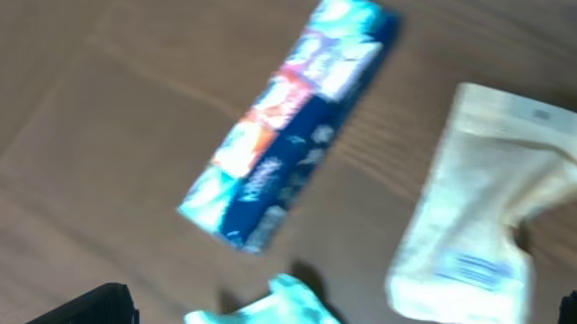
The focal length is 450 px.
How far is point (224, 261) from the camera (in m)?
0.439
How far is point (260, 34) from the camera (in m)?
0.513
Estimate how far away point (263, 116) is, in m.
0.413
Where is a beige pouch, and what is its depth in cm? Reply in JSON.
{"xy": [527, 153], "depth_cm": 38.9}
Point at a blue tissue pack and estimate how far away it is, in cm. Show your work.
Position in the image: (268, 155)
Endpoints: (215, 235), (371, 2)
Span in the image = √((371 - 215)² + (235 - 2)²) = 280 px
Real span ≈ 26.7 cm
Distance = focal length · real span / span in the image = 450 · 26.7 / 280 = 42.9 cm
